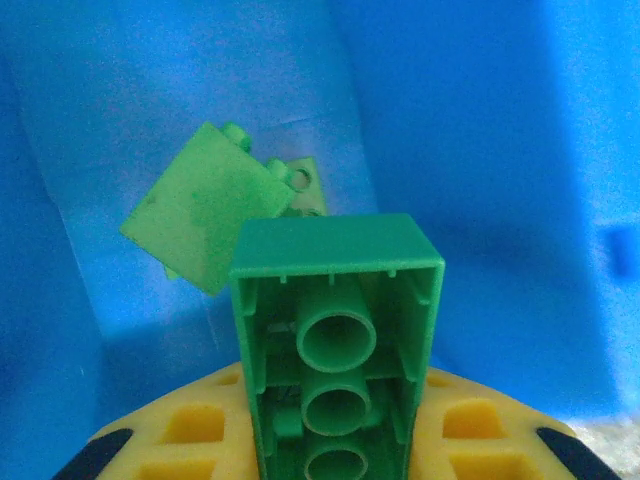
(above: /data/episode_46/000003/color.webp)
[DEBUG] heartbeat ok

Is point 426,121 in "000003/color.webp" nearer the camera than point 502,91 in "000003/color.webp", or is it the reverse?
Point 502,91 in "000003/color.webp"
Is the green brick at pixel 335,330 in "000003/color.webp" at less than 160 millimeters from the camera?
Yes
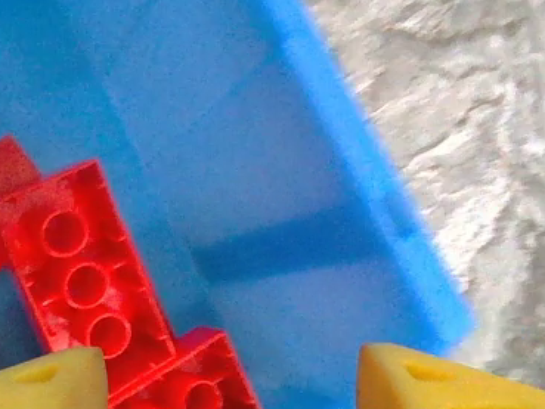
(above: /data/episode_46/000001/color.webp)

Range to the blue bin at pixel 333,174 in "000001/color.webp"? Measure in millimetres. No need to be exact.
138 millimeters
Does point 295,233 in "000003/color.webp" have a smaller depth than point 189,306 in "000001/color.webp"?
Yes
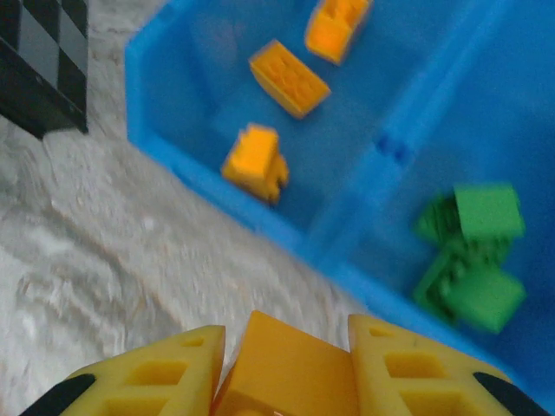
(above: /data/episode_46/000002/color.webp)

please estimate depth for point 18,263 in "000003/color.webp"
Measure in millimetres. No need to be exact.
120 millimeters
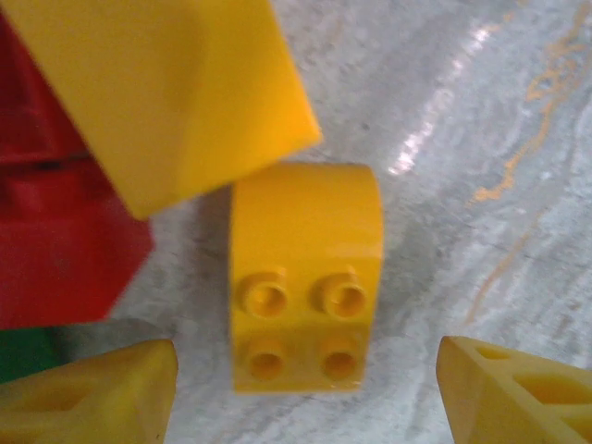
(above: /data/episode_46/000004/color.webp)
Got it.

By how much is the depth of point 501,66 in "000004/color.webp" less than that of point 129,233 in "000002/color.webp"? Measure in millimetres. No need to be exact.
191 millimeters
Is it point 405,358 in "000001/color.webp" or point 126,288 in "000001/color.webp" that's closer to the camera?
Point 405,358 in "000001/color.webp"
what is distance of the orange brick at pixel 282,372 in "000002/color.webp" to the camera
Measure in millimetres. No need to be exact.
76 millimeters
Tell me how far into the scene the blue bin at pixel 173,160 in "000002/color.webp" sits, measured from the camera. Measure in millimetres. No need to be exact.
228 millimeters
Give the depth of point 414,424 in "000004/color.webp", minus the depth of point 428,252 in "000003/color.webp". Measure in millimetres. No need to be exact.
61 millimeters
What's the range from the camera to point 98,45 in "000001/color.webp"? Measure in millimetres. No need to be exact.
207 millimeters
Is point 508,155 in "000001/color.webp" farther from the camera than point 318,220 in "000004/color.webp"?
Yes
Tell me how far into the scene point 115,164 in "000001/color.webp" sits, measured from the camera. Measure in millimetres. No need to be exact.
218 millimeters
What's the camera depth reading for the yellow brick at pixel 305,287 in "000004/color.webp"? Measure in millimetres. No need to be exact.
75 millimeters
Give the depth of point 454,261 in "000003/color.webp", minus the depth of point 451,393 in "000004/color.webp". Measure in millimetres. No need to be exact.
37 millimeters
